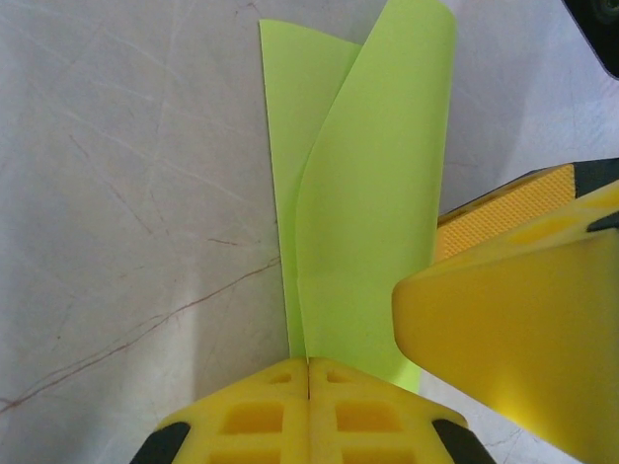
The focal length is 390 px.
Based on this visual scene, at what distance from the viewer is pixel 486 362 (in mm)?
63

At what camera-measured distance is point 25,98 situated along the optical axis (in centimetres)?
6.2

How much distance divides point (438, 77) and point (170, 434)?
12.6cm

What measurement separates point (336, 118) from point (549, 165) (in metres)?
0.155

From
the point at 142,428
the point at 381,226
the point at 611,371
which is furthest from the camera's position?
the point at 381,226

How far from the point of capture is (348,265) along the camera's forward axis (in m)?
0.103

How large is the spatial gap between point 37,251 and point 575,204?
9.3cm

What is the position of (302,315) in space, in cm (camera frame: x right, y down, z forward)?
(-0.2, 2.1, 9.6)

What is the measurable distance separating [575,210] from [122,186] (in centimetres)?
8.1

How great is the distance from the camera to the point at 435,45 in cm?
13.0

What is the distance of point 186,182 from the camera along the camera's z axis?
79 mm

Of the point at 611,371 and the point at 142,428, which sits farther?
the point at 142,428

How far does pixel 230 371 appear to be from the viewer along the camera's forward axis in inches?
3.32

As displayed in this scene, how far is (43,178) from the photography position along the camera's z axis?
64 mm

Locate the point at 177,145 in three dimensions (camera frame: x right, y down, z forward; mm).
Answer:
(-27, -18, 78)

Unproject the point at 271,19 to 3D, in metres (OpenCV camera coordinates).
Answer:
(-0.009, -0.052, 0.094)

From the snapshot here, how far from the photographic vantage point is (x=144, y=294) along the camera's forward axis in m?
0.073

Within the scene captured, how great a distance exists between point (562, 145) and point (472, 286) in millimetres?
199

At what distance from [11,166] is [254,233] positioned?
46 millimetres

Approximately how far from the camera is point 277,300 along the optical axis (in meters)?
0.093

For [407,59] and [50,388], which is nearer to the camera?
[50,388]

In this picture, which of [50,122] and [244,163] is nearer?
[50,122]

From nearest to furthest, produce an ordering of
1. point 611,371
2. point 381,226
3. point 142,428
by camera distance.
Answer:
point 611,371 → point 142,428 → point 381,226
